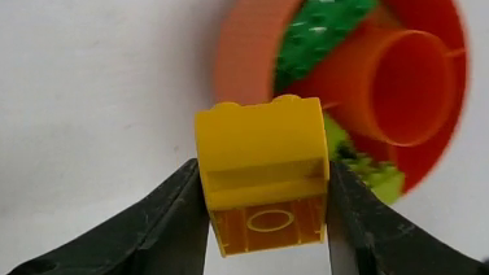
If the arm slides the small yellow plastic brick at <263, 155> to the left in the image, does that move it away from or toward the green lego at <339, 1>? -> away from
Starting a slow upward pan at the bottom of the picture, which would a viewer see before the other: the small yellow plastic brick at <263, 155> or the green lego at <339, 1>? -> the small yellow plastic brick
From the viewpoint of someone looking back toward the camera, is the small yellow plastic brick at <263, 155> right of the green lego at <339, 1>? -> yes
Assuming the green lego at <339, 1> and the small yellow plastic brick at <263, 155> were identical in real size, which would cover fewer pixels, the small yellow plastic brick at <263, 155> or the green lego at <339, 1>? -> the green lego
